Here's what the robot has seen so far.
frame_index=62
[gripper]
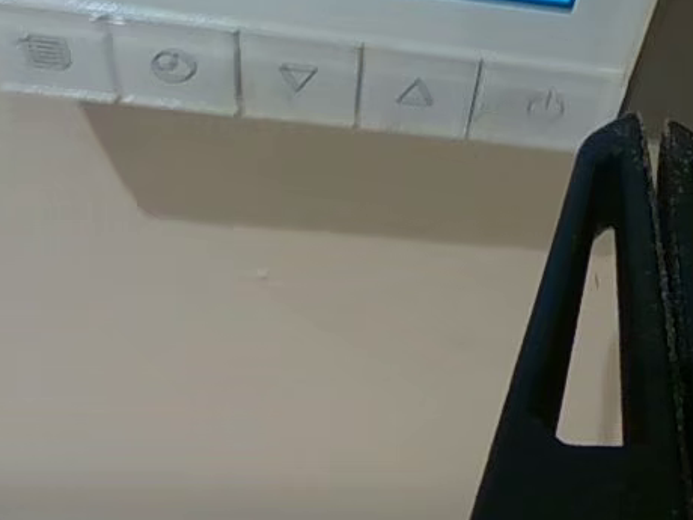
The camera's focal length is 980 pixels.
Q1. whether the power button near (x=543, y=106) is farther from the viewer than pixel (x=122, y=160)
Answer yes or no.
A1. no

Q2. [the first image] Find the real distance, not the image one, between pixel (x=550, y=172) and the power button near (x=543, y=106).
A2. A string stretched from pixel (x=550, y=172) to the power button near (x=543, y=106) would measure 3.4 cm.

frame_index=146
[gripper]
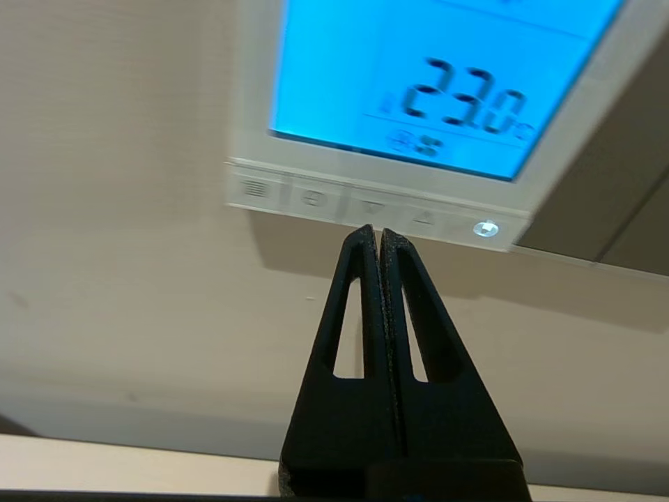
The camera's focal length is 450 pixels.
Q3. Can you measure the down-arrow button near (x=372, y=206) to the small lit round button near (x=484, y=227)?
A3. The distance from the down-arrow button near (x=372, y=206) to the small lit round button near (x=484, y=227) is 3.4 cm.

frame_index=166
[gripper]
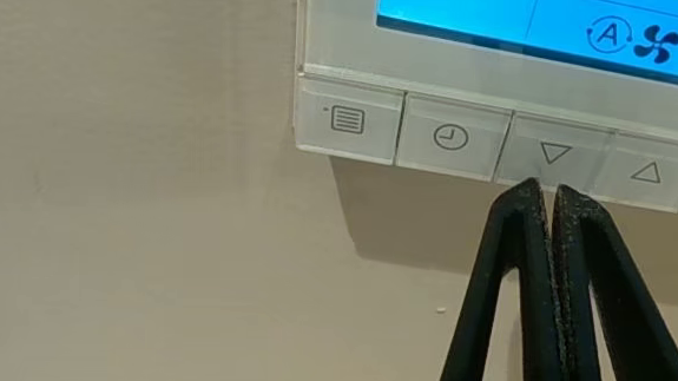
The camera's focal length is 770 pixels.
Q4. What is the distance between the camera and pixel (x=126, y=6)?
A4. Looking through the camera, pixel (x=126, y=6) is about 13.4 cm away.

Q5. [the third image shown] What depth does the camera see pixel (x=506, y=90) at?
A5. Pixel (x=506, y=90) appears at a camera distance of 11.2 cm.

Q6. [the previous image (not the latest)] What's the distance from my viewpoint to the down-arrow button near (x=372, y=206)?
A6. The down-arrow button near (x=372, y=206) is at a depth of 12.8 cm.

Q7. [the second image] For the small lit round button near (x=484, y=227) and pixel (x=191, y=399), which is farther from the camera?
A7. When the small lit round button near (x=484, y=227) and pixel (x=191, y=399) are compared by camera distance, the farther is pixel (x=191, y=399).

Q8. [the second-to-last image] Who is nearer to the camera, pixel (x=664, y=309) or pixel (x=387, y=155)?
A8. The nearer to the camera, of pixel (x=664, y=309) and pixel (x=387, y=155), is pixel (x=387, y=155).

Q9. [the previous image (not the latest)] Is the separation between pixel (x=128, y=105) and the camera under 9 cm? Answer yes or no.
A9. no

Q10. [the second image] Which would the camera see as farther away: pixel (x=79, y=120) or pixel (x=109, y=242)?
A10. Comparing pixel (x=109, y=242) and pixel (x=79, y=120), the more distant object is pixel (x=109, y=242).

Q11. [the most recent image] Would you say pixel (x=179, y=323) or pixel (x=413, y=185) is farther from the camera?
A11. Between pixel (x=413, y=185) and pixel (x=179, y=323), the one that lies farther from the camera is pixel (x=179, y=323).

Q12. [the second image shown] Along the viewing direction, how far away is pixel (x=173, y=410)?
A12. Pixel (x=173, y=410) sits 27.0 cm from the camera.

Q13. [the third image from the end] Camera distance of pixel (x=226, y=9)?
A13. The estimated depth of pixel (x=226, y=9) from the camera is 13.2 cm.

